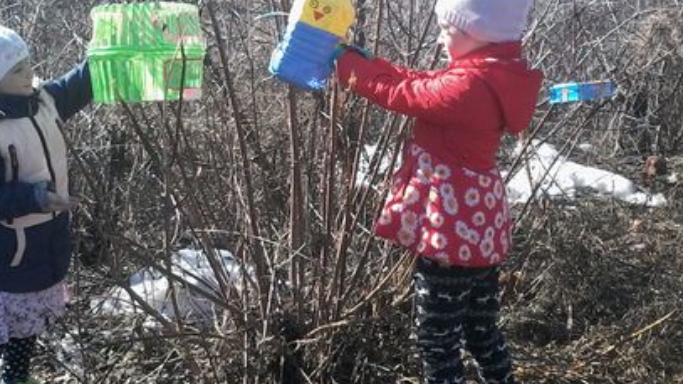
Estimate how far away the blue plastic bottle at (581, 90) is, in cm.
234.6
